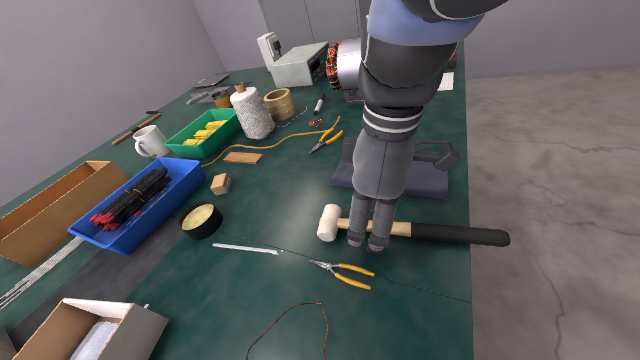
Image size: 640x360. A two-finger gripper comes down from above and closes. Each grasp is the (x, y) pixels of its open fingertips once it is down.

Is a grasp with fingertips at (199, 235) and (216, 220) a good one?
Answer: No

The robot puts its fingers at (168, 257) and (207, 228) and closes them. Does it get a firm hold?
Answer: No

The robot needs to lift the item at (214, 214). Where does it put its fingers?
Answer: [[190, 242], [225, 214]]

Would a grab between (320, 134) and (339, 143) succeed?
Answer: Yes

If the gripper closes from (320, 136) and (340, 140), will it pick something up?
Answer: Yes

